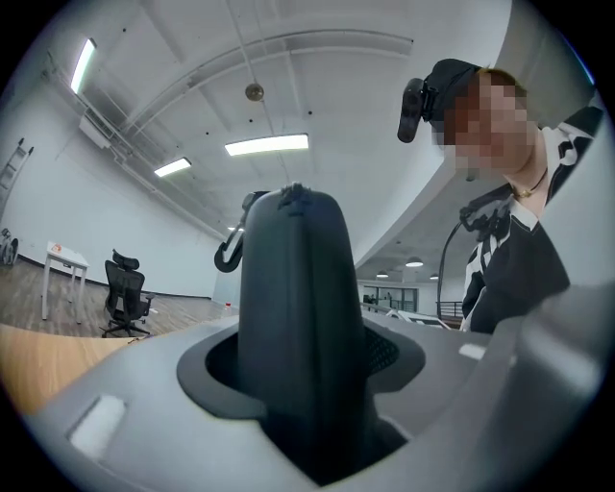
- the point at column 317, row 184 distance from lens: 349 cm
- the point at column 207, row 164 distance to camera: 304 cm
- distance from the point at column 262, row 124 to the point at column 211, row 161: 177 cm
- farther object (the point at column 223, row 212 | the point at column 171, row 290): the point at column 223, row 212
- camera proximity the point at column 211, row 161 vs the point at column 262, row 124: the point at column 262, row 124
- the point at column 351, row 150 to the point at column 317, row 184 dist: 124 cm
- the point at column 223, row 212 / the point at column 207, row 164 distance: 270 cm
